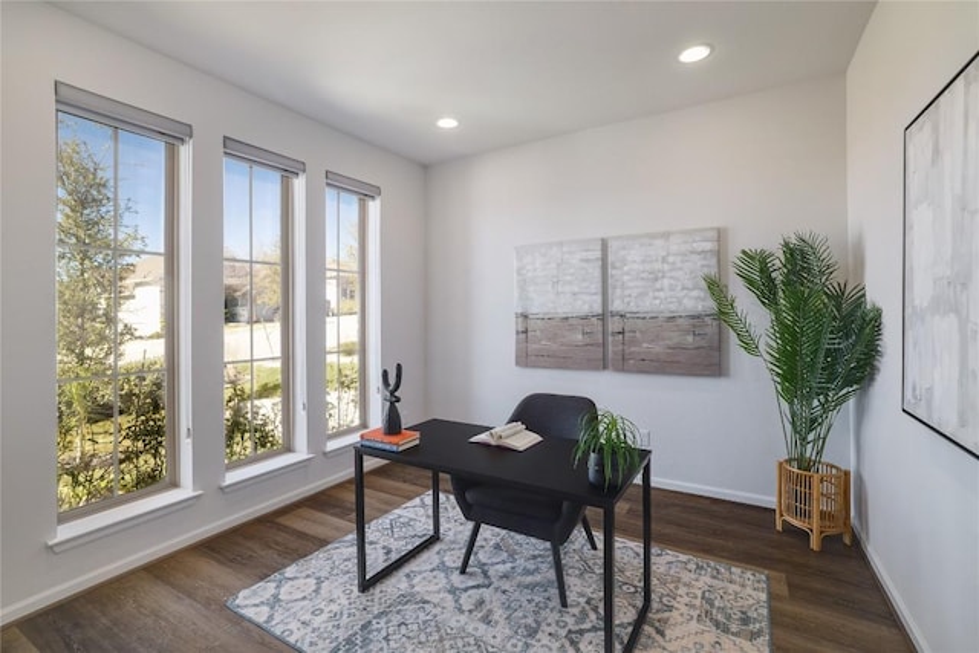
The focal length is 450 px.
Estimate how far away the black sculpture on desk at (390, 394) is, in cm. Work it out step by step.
Edges: (396, 363), (396, 434)
Real size ≈ 34.1 cm
Apparent size = 434 − 363 = 71 px
Depth = focal length × real size ÷ apparent size = 450 × 34.1 ÷ 71 = 216.1 cm
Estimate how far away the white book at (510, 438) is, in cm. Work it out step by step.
Edges: (468, 441), (542, 439)
Real size ≈ 35.4 cm
Apparent size = √((542 − 468)² + (441 − 439)²) = 74 px
Depth = focal length × real size ÷ apparent size = 450 × 35.4 ÷ 74 = 215.3 cm
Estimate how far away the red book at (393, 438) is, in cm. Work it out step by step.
Edges: (360, 435), (419, 437)
Real size ≈ 27.8 cm
Apparent size = √((419 − 360)² + (437 − 435)²) = 59 px
Depth = focal length × real size ÷ apparent size = 450 × 27.8 ÷ 59 = 212.0 cm
